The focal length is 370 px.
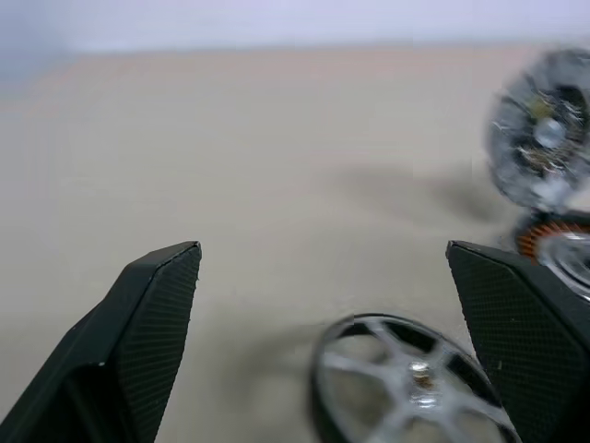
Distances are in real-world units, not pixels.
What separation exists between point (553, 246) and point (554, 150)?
0.058 meters

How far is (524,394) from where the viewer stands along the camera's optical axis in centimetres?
7.0

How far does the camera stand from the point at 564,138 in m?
0.212

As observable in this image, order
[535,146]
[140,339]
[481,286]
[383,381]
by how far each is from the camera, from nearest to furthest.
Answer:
[140,339] → [481,286] → [383,381] → [535,146]

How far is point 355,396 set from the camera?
6.01 inches

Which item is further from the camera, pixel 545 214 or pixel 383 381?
pixel 545 214

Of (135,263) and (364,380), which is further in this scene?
(364,380)

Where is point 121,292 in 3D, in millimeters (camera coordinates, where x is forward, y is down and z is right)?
(68, 13, -32)

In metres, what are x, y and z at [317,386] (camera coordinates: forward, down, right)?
(0.129, 0.058, 0.009)

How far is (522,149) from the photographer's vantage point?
0.211m

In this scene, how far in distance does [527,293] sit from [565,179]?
0.645 ft

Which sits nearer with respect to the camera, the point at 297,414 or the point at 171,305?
the point at 171,305

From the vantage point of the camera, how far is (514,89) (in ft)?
0.655

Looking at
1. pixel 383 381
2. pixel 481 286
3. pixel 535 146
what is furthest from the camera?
pixel 535 146

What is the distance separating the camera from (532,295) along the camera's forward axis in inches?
2.65

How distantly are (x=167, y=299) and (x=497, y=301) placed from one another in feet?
0.233

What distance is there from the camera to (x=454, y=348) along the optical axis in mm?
163

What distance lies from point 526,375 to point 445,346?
0.100 meters

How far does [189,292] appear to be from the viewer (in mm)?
92

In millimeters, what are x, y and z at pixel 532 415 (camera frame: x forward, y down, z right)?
(68, 36, 45)

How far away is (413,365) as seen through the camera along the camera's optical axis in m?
0.140

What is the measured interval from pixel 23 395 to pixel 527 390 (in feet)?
0.288

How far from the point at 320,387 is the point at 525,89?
0.635 feet
